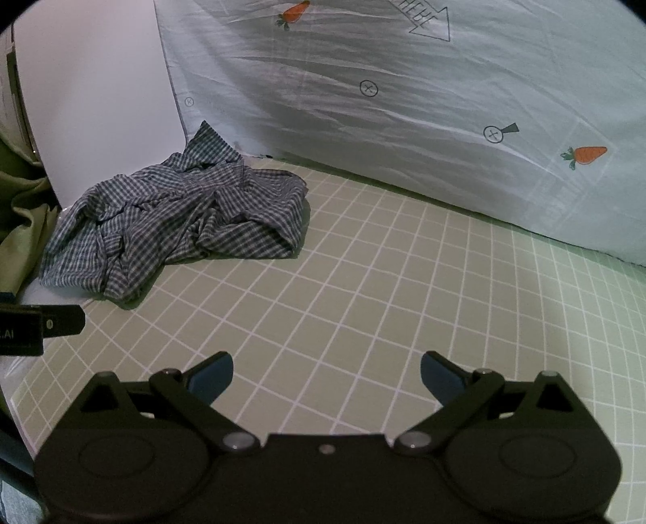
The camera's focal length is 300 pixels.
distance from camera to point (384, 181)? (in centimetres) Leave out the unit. 49.6
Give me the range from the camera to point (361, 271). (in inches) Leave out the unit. 14.2
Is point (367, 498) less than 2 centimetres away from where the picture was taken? nope
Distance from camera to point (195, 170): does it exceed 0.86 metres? nope
